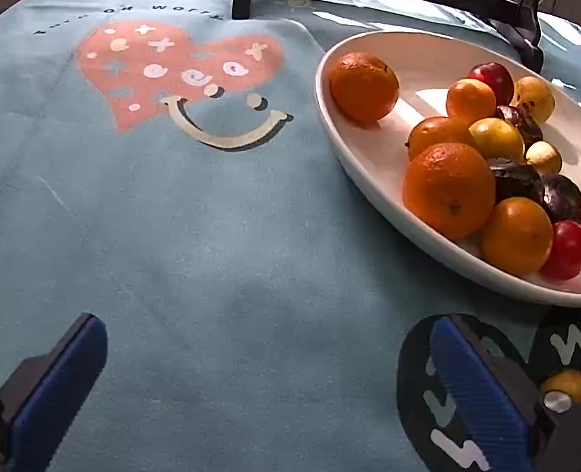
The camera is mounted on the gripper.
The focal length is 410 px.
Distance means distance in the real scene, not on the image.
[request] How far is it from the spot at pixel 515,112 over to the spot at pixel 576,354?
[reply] 16.8 cm or so.
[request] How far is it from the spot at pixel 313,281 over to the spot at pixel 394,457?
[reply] 8.5 cm or so.
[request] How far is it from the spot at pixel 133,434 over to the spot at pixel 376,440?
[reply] 9.1 cm or so.
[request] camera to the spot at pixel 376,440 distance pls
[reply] Somewhere near 14.0 cm.
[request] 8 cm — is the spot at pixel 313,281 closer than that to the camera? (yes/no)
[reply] No.
